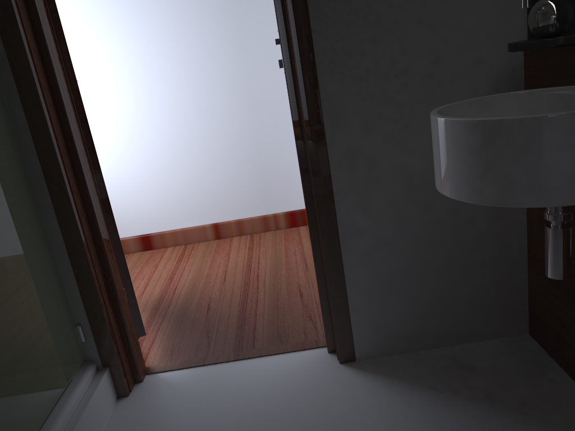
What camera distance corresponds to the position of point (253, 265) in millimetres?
2718

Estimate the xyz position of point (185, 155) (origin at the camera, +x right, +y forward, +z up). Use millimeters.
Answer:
(-635, 3102, 373)

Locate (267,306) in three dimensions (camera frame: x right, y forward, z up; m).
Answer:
(-0.09, 2.23, -0.41)

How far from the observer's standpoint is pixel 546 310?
1572 mm

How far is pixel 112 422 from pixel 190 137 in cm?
185

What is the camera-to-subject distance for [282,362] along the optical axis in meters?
1.80

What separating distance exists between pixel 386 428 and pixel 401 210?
647 millimetres

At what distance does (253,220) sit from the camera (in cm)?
321

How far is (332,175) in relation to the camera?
5.07 ft

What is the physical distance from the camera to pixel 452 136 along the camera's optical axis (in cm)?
98

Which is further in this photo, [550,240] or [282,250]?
[282,250]

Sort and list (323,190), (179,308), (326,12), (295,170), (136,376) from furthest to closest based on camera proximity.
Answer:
(295,170)
(179,308)
(136,376)
(323,190)
(326,12)

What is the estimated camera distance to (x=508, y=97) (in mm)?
1215

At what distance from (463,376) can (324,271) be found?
21.4 inches

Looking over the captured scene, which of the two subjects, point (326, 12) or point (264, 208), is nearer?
point (326, 12)

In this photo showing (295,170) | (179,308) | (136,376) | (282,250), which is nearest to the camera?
(136,376)

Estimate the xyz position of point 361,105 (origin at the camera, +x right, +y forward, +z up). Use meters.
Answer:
(0.22, 1.49, 0.33)

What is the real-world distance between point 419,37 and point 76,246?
123 cm

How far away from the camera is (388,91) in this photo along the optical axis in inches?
58.1

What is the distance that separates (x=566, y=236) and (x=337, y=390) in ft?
2.80

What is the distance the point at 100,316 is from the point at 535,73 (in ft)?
5.04

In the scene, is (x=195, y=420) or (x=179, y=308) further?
(x=179, y=308)

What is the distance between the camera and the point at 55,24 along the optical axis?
5.09 ft
